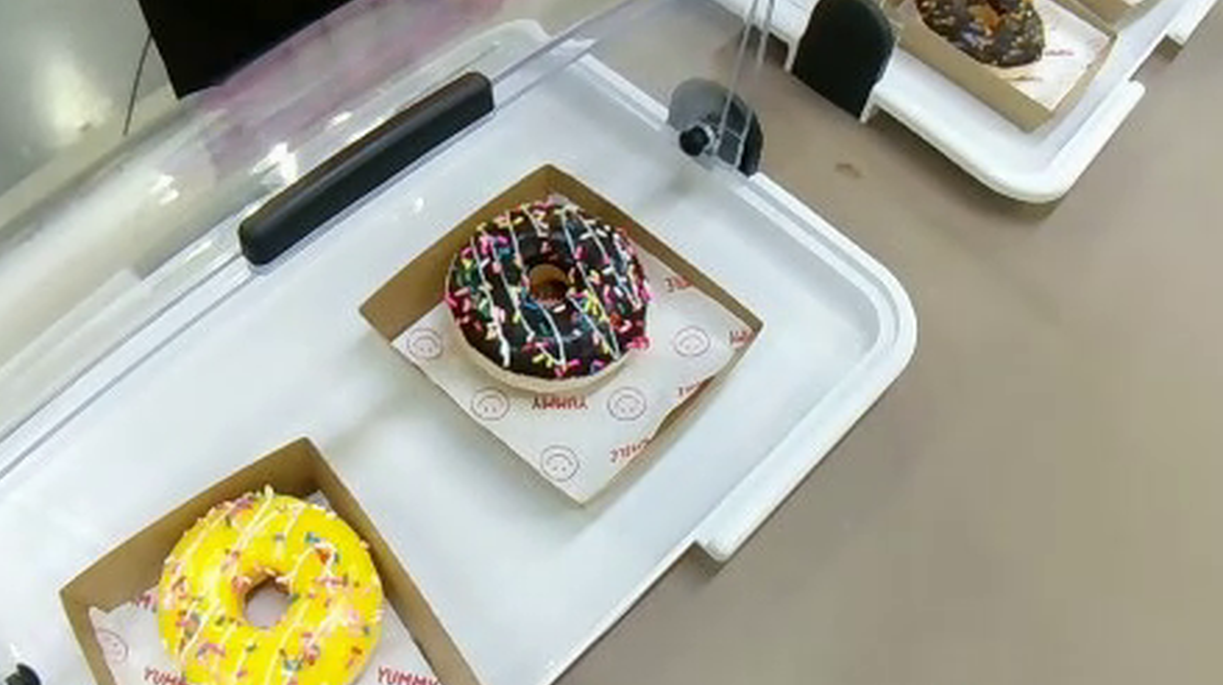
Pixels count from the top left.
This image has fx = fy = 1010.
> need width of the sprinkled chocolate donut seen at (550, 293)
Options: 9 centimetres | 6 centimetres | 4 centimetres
9 centimetres
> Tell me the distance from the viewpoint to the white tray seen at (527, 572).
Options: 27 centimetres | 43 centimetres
43 centimetres
